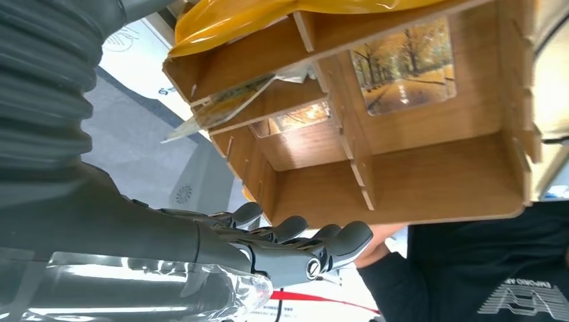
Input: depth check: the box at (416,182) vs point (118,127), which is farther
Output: point (118,127)
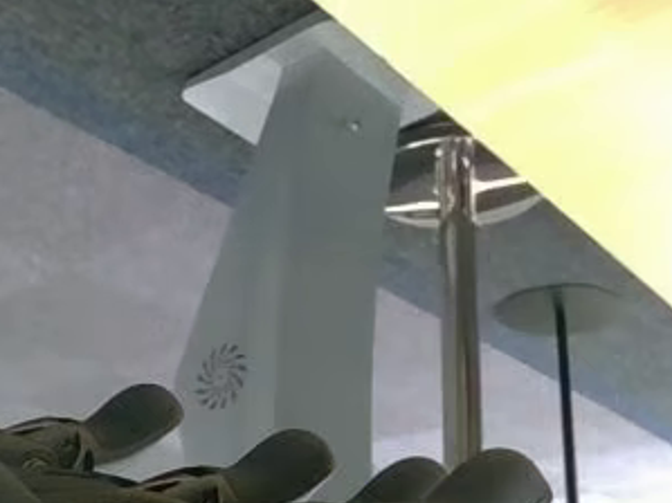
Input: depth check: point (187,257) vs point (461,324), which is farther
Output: point (187,257)
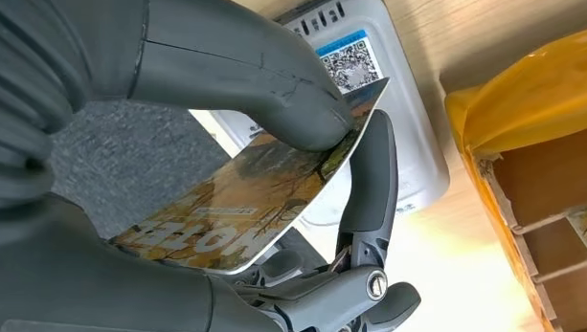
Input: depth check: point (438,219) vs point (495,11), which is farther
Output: point (438,219)
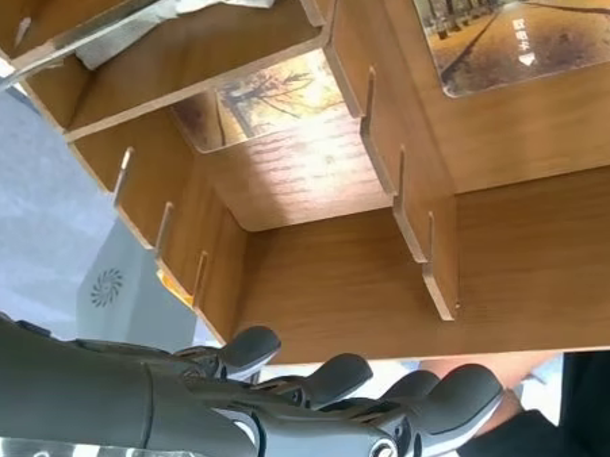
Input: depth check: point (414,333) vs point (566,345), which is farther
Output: point (414,333)
